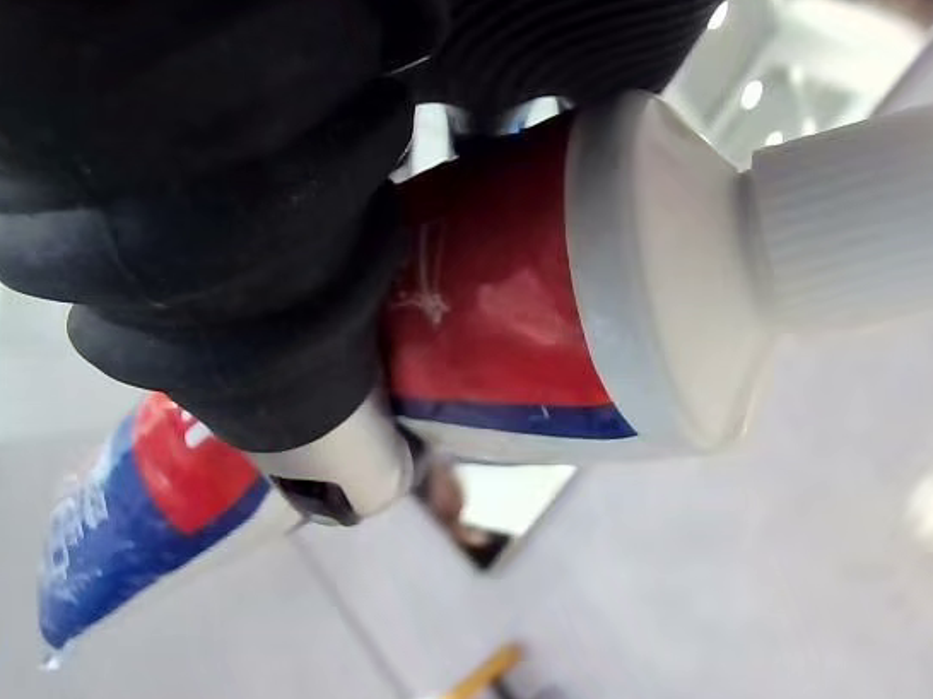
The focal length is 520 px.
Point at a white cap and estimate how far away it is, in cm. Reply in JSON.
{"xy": [874, 207], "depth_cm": 7.2}
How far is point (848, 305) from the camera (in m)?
0.078
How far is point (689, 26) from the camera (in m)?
0.074
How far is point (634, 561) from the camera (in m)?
0.459
